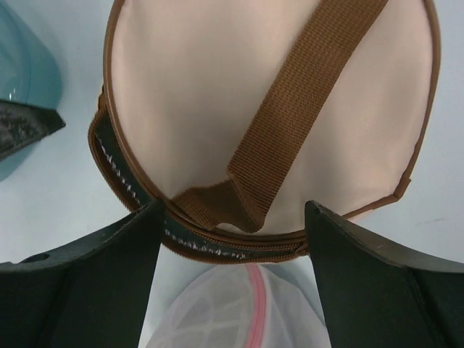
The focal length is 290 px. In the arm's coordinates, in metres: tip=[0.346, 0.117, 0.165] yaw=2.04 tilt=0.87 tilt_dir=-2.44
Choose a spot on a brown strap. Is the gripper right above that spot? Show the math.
Brown strap: at (241, 201)
Spot straight below the gripper: (235, 206)
Error right in the picture ≈ 0.003 m
Error up in the picture ≈ 0.003 m
Picture right, in the arm's axes = (cos(yaw), sin(yaw)) = (cos(2.04), sin(2.04)) = (-0.452, 0.892)
Picture up, in the arm's axes = (-sin(yaw), cos(yaw)) = (-0.892, -0.452)
Move = error right · picture right + error up · picture up = 0.003 · (-0.452, 0.892) + 0.003 · (-0.892, -0.452) = (-0.004, 0.001) m
Goal = tip + move = (0.346, 0.117) + (-0.004, 0.001) = (0.342, 0.118) m
Distance to move = √((-0.004)² + 0.001²) = 0.004 m
Lined up (within 0.02 m)? 0.004 < 0.02, so yes
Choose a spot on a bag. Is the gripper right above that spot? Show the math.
Bag: at (245, 110)
Spot straight below the gripper: (235, 206)
Error right in the picture ≈ 0.006 m
Error up in the picture ≈ 0.051 m
Picture right, in the arm's axes = (cos(yaw), sin(yaw)) = (cos(2.04), sin(2.04)) = (-0.452, 0.892)
Picture up, in the arm's axes = (-sin(yaw), cos(yaw)) = (-0.892, -0.452)
Move = error right · picture right + error up · picture up = 0.006 · (-0.452, 0.892) + 0.051 · (-0.892, -0.452) = (-0.048, -0.018) m
Goal = tip + move = (0.346, 0.117) + (-0.048, -0.018) = (0.298, 0.099) m
Distance to move = √((-0.048)² + (-0.018)²) = 0.051 m
Lined up (within 0.02 m)? 0.051 ≥ 0.02, so no
